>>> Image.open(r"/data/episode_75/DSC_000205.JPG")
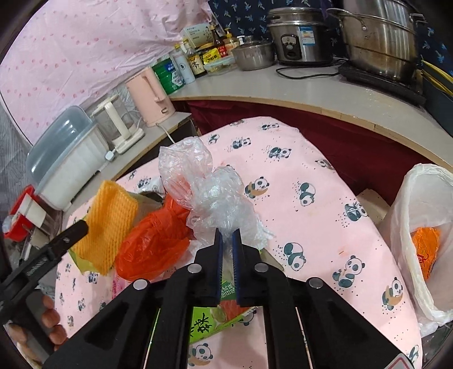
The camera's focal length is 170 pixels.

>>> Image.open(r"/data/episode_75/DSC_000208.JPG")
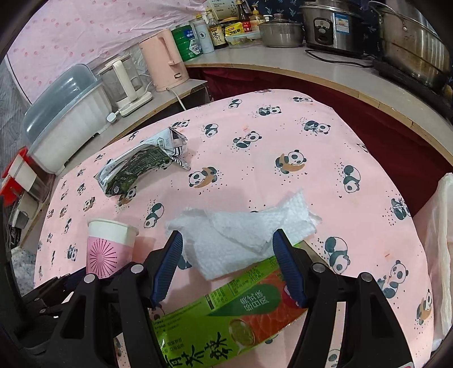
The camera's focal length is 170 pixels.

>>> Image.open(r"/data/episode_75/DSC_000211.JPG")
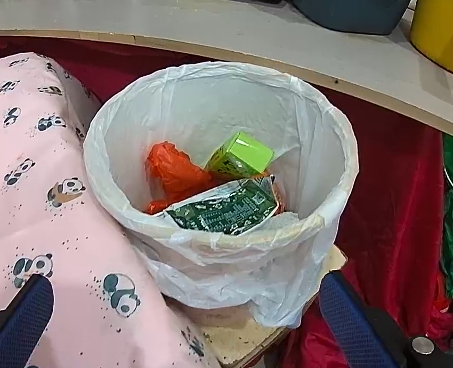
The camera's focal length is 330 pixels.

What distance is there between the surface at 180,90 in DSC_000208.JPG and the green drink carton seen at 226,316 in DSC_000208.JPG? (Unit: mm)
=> 629 millimetres
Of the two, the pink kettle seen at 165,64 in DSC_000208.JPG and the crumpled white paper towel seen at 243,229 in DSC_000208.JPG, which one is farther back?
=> the pink kettle
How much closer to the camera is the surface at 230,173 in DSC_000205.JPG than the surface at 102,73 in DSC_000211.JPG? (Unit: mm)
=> 485 millimetres
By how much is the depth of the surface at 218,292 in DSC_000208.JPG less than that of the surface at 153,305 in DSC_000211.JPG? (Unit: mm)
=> 93 millimetres
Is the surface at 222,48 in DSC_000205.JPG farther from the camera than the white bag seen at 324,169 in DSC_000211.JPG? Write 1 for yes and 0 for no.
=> 1
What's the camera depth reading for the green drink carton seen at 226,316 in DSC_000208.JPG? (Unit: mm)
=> 97 millimetres
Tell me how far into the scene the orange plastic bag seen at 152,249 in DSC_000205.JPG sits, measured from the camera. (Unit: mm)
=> 152 millimetres
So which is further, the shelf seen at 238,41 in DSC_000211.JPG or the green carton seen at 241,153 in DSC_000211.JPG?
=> the shelf
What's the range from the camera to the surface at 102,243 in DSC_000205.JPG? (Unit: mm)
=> 168 millimetres
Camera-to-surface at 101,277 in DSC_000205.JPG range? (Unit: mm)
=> 225 millimetres
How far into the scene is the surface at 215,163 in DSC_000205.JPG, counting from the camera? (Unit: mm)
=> 310 millimetres
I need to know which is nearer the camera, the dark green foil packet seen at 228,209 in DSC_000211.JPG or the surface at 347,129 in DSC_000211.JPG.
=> the surface at 347,129 in DSC_000211.JPG
